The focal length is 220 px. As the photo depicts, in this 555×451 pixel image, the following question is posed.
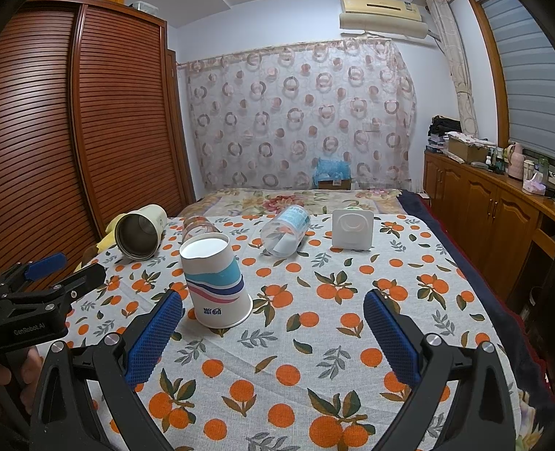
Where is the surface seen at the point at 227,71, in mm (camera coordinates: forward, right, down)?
(1881, -510, -1606)

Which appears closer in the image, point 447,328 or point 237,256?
point 447,328

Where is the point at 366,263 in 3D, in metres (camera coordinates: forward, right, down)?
(0.296, 0.126, 0.053)

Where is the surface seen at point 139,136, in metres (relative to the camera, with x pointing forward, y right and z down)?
(1.002, -0.764, -0.499)

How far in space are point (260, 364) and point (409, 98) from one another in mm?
2392

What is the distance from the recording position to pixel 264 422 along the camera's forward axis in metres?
0.120

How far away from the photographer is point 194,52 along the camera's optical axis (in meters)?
1.837

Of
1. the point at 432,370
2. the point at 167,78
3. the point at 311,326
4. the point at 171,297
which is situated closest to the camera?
the point at 432,370

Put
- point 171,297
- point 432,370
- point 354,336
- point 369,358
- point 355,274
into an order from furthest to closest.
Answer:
point 355,274
point 354,336
point 369,358
point 171,297
point 432,370

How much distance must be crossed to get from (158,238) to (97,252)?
39.4 cm

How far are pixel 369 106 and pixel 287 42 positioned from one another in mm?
1033

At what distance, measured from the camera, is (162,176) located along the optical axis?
1234 millimetres

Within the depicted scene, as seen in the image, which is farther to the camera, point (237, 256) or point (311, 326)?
point (237, 256)

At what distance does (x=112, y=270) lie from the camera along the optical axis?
331mm

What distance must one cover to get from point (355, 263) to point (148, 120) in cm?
133.4

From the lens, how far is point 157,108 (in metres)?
1.111

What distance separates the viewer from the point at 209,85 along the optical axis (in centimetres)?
197.2

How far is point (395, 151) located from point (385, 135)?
184 mm

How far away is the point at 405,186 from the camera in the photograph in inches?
78.14

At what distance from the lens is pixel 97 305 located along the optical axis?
244 millimetres

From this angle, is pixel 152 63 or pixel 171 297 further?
pixel 152 63

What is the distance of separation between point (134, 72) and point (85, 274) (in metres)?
1.341

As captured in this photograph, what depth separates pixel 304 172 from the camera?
222.1 cm
